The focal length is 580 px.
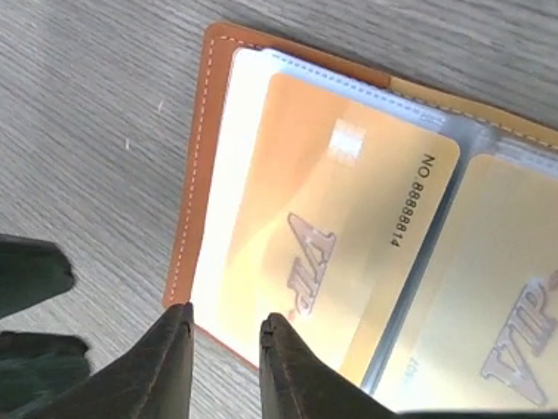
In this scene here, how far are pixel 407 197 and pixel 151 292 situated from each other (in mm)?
116

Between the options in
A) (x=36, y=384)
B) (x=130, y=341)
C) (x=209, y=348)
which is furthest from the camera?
(x=130, y=341)

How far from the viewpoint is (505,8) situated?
135 mm

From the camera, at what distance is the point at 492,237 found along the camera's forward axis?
0.446ft

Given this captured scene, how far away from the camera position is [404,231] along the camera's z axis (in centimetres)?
14.7

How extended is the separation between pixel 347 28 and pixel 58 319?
18.7cm

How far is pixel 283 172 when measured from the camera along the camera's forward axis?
0.163m

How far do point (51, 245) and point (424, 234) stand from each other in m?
0.103

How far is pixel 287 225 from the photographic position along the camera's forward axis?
0.544 feet

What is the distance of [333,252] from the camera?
15.9 centimetres

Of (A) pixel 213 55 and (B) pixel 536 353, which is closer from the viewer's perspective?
(B) pixel 536 353

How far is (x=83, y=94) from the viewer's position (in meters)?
0.218

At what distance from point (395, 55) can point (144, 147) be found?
0.096 m

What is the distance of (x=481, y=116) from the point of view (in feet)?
0.463

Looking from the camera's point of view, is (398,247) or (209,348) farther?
(209,348)

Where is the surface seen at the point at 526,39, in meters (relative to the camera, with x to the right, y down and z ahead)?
(0.054, -0.037, 0.134)

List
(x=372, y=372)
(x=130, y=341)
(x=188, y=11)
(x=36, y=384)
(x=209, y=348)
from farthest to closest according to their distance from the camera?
(x=130, y=341) > (x=209, y=348) > (x=188, y=11) > (x=372, y=372) > (x=36, y=384)

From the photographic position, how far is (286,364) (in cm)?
10.2

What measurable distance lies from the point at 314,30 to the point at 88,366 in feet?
0.351

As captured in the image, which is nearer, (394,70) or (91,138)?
(394,70)

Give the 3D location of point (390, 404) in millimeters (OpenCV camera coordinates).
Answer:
(31, 54, 160)

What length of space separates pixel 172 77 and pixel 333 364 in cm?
10.5

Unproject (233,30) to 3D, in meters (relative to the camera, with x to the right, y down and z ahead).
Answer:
(-0.014, -0.052, 0.173)
